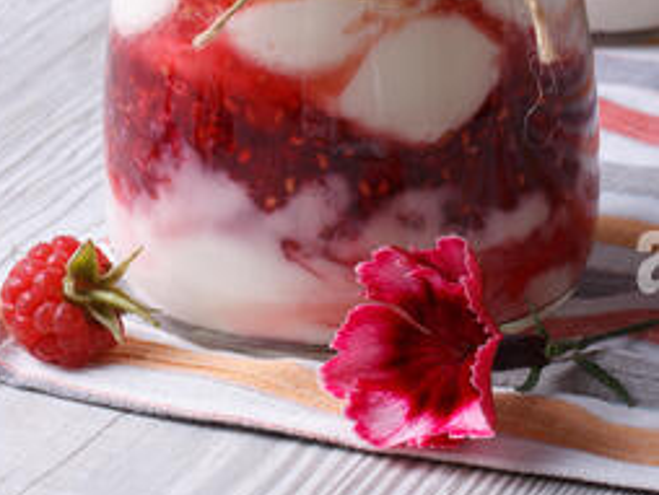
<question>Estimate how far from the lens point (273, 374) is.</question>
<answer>Approximately 0.441 m</answer>
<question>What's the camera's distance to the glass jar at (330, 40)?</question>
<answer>Approximately 0.428 m</answer>
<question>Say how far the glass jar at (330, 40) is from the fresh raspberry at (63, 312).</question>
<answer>Approximately 0.056 m</answer>
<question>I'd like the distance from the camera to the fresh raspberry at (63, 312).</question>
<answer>Approximately 0.446 m</answer>
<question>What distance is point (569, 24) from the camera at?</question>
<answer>Approximately 0.450 m</answer>
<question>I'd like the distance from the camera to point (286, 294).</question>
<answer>Approximately 0.441 m</answer>
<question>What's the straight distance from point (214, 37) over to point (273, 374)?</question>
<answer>Approximately 0.048 m</answer>
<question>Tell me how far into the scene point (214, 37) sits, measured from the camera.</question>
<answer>Approximately 0.433 m</answer>
